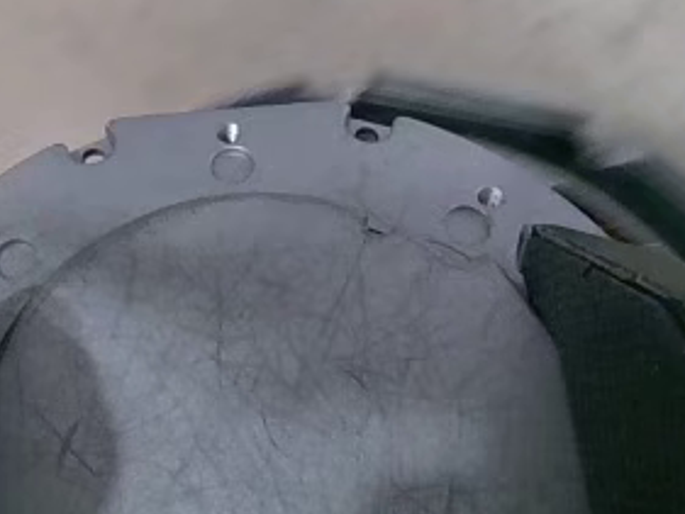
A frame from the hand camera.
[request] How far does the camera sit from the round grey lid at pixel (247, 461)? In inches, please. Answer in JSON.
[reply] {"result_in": 3.7}
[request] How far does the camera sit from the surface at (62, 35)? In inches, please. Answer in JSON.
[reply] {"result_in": 7.2}
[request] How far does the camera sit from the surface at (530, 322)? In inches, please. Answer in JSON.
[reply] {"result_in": 4.1}
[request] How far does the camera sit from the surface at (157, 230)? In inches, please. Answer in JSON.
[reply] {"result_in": 4.2}
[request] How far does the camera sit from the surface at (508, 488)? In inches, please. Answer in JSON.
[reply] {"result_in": 3.8}
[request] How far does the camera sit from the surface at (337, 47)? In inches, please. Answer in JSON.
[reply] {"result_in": 6.9}
